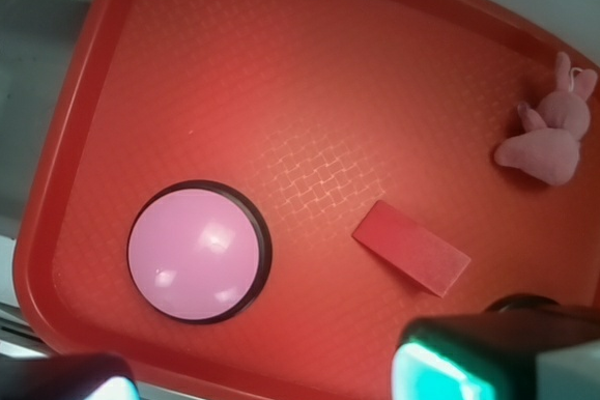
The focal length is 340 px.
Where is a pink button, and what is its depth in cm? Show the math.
Position in the image: (200, 240)
Edge pixels: (150, 302), (250, 203)
Apparent size = sqrt((250 - 150)^2 + (302 - 203)^2) = 141 px
Physical size ≈ 7.7 cm
Depth = focal length * physical size / apparent size = 340 * 7.7 / 141 = 18.6 cm
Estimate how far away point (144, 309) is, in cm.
21.4
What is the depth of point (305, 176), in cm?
21.6
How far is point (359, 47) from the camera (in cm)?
21.7
